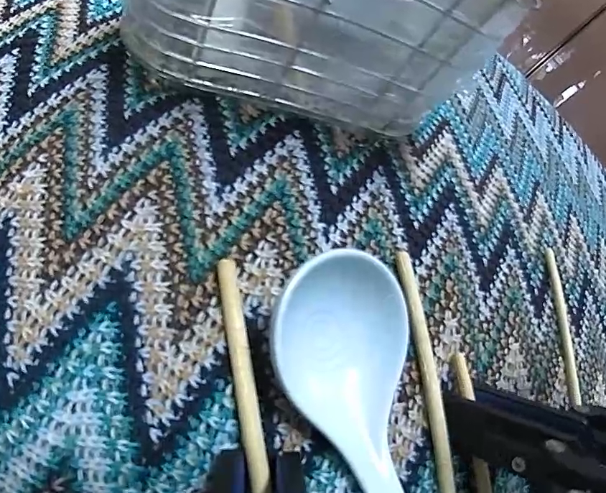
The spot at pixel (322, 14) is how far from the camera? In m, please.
About 0.137m from the camera.
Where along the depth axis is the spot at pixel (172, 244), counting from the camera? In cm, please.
The spot at pixel (172, 244) sits about 13.2cm away.
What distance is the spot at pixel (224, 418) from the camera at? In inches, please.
Close to 4.5in.
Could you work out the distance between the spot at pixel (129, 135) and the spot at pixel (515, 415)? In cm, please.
16.3cm
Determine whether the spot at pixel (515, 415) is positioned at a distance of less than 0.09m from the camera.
nope
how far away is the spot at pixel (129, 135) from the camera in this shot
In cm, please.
Maybe 14.5cm.
